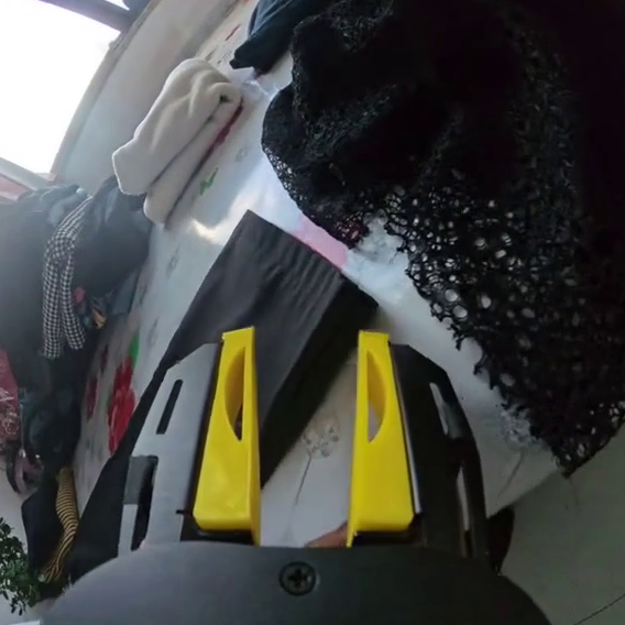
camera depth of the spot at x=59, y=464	994 mm.
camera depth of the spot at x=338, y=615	35 mm.
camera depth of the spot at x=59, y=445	988 mm.
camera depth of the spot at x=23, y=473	1207 mm.
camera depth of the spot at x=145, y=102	1586 mm.
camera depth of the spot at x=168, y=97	517 mm.
